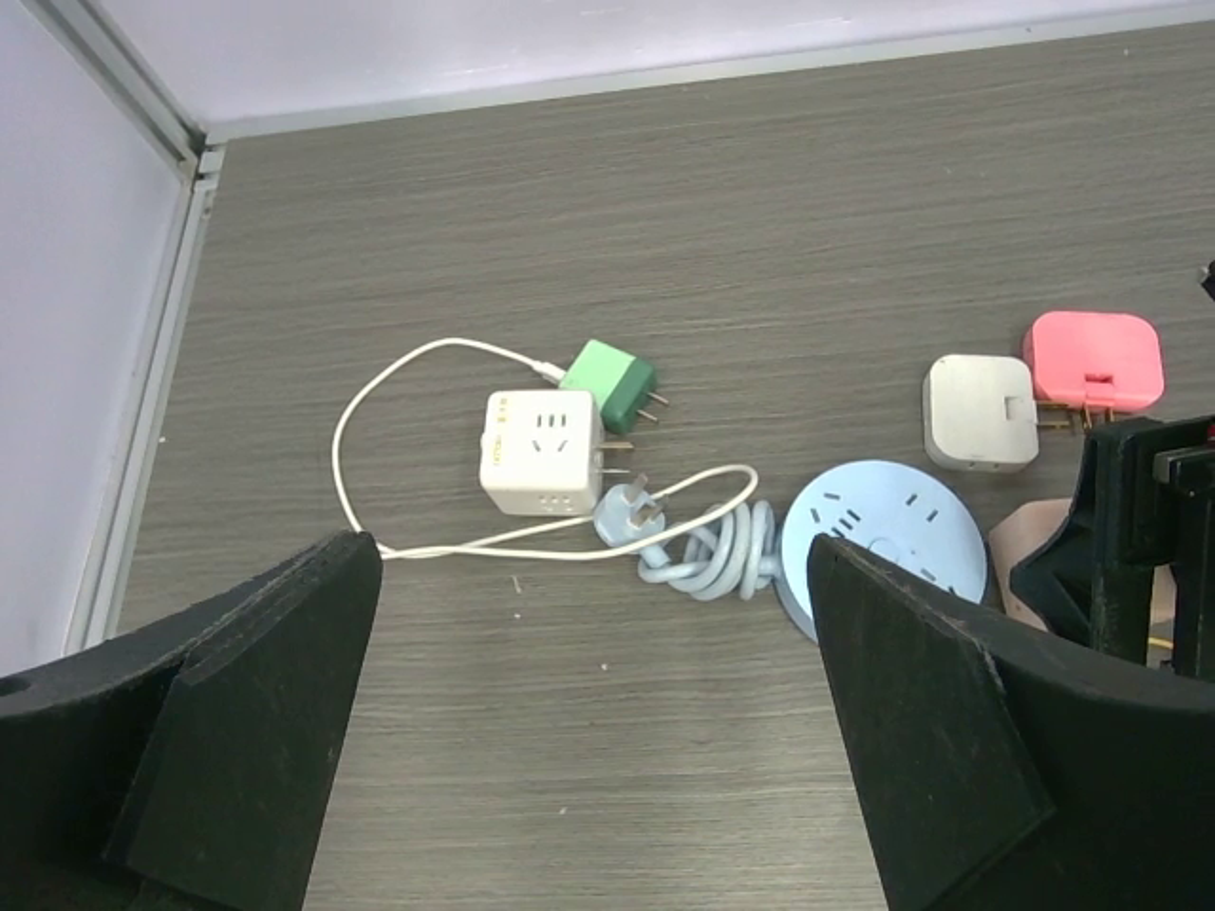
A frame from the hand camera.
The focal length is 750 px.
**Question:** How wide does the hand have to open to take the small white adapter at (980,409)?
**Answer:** ~5.9 cm

